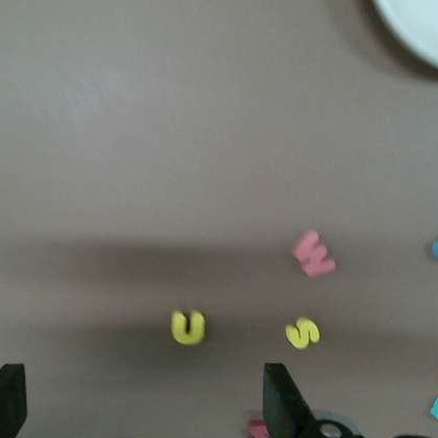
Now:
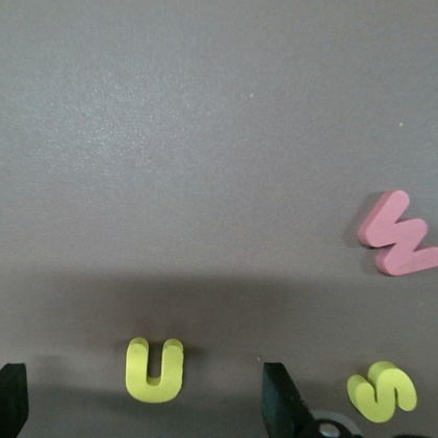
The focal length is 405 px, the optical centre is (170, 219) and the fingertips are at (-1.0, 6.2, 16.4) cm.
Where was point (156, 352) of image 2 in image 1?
[188, 318]
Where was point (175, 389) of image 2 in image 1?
[200, 337]
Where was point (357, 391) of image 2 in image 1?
[290, 333]
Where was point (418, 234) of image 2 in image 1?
[322, 253]
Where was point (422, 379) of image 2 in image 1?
[323, 325]
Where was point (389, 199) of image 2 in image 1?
[307, 235]
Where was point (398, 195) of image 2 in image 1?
[312, 232]
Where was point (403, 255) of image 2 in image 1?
[314, 265]
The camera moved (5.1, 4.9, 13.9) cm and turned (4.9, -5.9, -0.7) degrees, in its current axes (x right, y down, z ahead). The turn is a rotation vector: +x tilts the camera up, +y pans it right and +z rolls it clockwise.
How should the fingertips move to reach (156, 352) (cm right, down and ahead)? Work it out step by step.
Match in image 1: (188, 318)
Lens distortion: small
Without the rotation = (188, 318) rotated by (-4.9, 5.9, 0.7) degrees = (230, 357)
Disparity in x = 230 - 156 = 74 px
Pixels from centre = 230 - 170 = 60 px
Depth = (focal length * move right - pixels from centre * move ahead) / disparity = (405 * 5.1 - 60 * 13.9) / 74 = (2065.5 - 834) / 74 = 1231.5 / 74 = 16.6 cm
Right of the camera = (x - centre x) * depth / focal length = (156 - 170) * 16.6 / 405 = -0.6 cm
Down from the camera = (y - centre y) * depth / focal length = (352 - 219) * 16.6 / 405 = 5.5 cm
Offset = (right, down, depth) - fingertips = (-0.6, 5.5, 16.6) - (-1.0, 6.2, 16.4) = (0.4, -0.7, 0.2) cm
Between the fingers? yes
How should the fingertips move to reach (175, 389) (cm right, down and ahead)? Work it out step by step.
Match in image 1: (200, 337)
Lens distortion: small
Without the rotation = (200, 337) rotated by (-4.9, 5.9, 0.7) degrees = (242, 378)
Disparity in x = 242 - 175 = 67 px
Pixels from centre = 242 - 170 = 72 px
Depth = (focal length * move right - pixels from centre * move ahead) / disparity = (405 * 5.1 - 72 * 13.9) / 67 = (2065.5 - 1000.8) / 67 = 1064.7 / 67 = 15.9 cm
Right of the camera = (x - centre x) * depth / focal length = (175 - 170) * 15.9 / 405 = 0.2 cm
Down from the camera = (y - centre y) * depth / focal length = (389 - 219) * 15.9 / 405 = 6.7 cm
Offset = (right, down, depth) - fingertips = (0.2, 6.7, 15.9) - (-1.0, 6.2, 16.4) = (1.2, 0.5, -0.5) cm
Between the fingers? yes
